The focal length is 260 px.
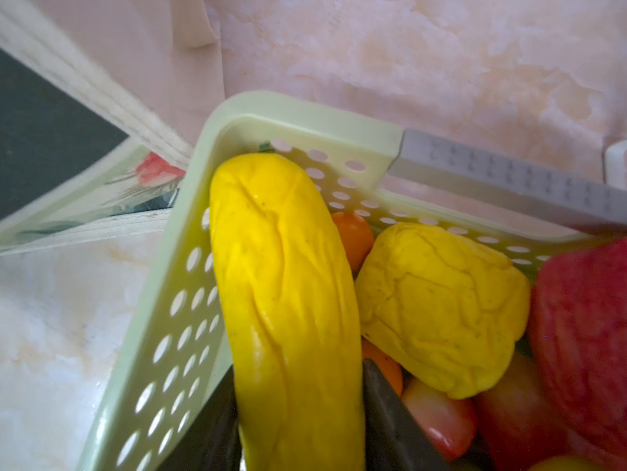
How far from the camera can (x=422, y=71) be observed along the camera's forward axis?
0.600ft

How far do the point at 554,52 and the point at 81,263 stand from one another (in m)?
0.345

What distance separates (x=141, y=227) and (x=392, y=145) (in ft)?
0.504

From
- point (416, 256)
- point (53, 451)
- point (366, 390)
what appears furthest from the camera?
point (53, 451)

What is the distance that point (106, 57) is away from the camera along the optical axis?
0.070 metres

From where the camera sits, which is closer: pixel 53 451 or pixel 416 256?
pixel 416 256

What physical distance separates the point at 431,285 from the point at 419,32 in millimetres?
176

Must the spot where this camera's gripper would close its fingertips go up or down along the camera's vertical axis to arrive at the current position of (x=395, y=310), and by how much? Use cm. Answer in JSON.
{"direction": "up", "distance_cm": 1.8}

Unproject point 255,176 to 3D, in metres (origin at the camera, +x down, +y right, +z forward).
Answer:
(-0.018, -0.019, 0.085)

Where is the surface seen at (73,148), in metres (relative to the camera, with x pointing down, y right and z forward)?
(-0.026, -0.076, 0.079)

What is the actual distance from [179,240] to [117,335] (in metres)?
0.115

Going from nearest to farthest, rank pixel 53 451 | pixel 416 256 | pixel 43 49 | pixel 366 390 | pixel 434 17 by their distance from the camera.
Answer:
pixel 43 49, pixel 366 390, pixel 416 256, pixel 53 451, pixel 434 17

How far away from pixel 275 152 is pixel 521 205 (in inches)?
3.53

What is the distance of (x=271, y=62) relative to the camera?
0.586 ft

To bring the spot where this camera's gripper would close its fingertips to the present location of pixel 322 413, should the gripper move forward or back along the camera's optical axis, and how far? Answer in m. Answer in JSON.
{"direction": "back", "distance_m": 0.025}

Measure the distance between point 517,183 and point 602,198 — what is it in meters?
0.028

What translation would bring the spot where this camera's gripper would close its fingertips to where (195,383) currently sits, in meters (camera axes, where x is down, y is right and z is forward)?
(0.022, -0.053, 0.034)

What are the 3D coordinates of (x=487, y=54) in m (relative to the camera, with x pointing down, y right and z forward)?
(-0.120, 0.123, 0.187)

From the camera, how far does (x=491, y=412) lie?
0.401ft

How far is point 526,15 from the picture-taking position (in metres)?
0.192

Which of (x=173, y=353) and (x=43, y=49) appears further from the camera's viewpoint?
(x=173, y=353)

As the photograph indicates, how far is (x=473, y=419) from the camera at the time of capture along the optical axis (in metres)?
0.127

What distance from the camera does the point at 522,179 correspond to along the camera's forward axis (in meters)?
0.089

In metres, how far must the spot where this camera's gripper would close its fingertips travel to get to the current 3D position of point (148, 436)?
0.059

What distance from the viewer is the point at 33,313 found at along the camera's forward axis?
0.503 ft

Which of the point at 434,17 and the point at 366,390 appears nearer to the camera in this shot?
the point at 366,390

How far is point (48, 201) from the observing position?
0.090 meters
